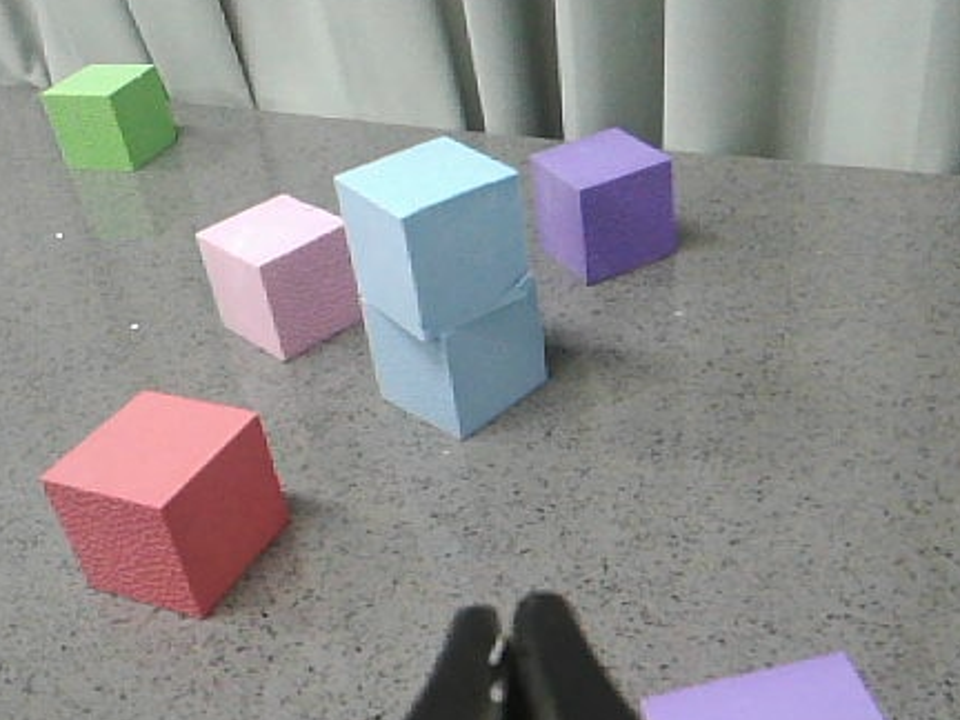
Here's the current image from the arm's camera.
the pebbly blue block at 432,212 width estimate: 3 in
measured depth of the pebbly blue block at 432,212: 18 in
